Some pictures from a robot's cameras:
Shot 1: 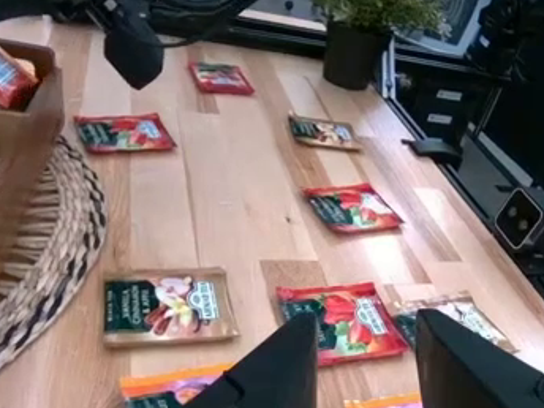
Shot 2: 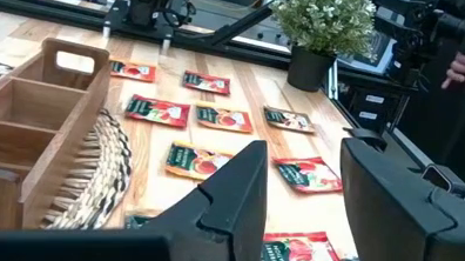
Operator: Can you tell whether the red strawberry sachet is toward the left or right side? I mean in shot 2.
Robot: left
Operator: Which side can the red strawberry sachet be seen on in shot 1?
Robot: right
